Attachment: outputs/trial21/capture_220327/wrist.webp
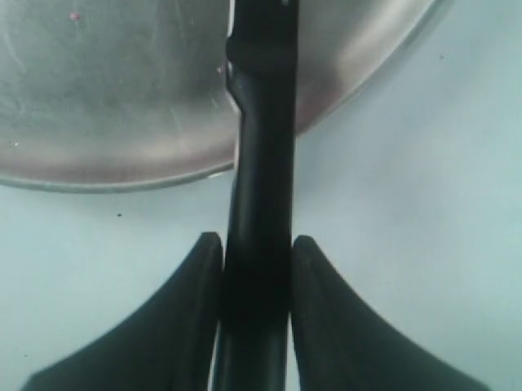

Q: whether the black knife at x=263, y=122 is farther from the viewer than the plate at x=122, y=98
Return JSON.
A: {"result": false}
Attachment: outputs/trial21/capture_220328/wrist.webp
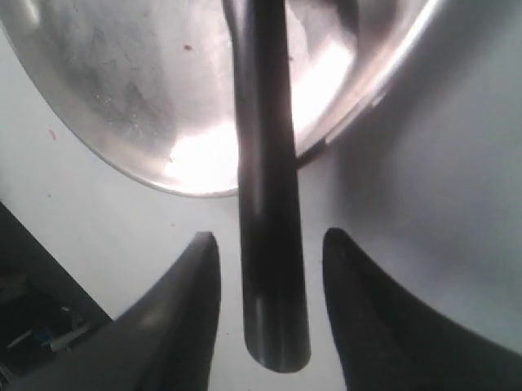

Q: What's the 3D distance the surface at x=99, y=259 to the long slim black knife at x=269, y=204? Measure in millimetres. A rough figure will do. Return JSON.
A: {"result_mm": 218}
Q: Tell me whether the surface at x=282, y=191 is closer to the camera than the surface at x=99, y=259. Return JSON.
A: {"result": true}
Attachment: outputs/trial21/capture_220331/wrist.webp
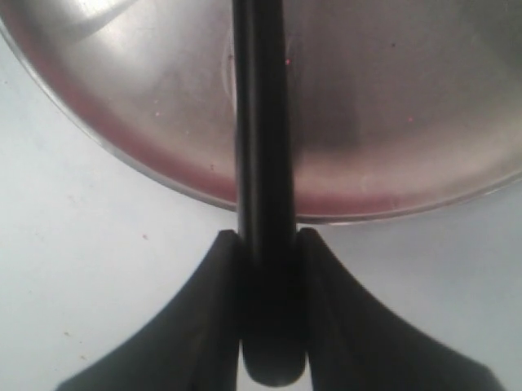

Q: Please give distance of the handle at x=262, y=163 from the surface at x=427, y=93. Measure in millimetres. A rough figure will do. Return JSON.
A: {"result_mm": 66}
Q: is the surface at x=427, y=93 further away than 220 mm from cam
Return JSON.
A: {"result": false}
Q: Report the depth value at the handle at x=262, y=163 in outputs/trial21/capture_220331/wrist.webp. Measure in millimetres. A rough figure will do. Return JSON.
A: {"result_mm": 120}
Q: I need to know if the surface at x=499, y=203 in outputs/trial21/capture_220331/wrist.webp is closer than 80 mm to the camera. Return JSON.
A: {"result": false}
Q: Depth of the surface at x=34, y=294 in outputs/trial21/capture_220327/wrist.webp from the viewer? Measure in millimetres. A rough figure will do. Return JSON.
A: {"result_mm": 161}
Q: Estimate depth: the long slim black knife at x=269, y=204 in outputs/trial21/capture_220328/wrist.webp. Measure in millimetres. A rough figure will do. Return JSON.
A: {"result_mm": 107}
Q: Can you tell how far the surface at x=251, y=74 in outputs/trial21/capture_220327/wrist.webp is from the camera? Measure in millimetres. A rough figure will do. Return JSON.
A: {"result_mm": 114}
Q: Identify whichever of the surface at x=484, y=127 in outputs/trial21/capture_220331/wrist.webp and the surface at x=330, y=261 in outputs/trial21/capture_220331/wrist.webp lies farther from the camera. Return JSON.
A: {"result": "surface at x=484, y=127 in outputs/trial21/capture_220331/wrist.webp"}
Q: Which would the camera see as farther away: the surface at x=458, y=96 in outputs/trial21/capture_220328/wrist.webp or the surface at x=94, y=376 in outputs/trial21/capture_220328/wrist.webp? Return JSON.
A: {"result": "surface at x=458, y=96 in outputs/trial21/capture_220328/wrist.webp"}
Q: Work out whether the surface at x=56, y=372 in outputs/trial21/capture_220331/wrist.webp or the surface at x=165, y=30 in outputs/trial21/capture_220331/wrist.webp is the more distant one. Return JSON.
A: {"result": "surface at x=56, y=372 in outputs/trial21/capture_220331/wrist.webp"}
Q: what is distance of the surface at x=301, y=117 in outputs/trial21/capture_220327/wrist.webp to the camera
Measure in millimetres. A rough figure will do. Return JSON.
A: {"result_mm": 145}
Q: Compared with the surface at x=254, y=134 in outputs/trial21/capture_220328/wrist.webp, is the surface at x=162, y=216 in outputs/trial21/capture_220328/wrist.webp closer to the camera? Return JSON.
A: {"result": false}
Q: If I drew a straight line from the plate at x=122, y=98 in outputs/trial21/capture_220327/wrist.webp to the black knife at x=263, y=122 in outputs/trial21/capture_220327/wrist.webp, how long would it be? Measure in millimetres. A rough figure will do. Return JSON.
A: {"result_mm": 57}
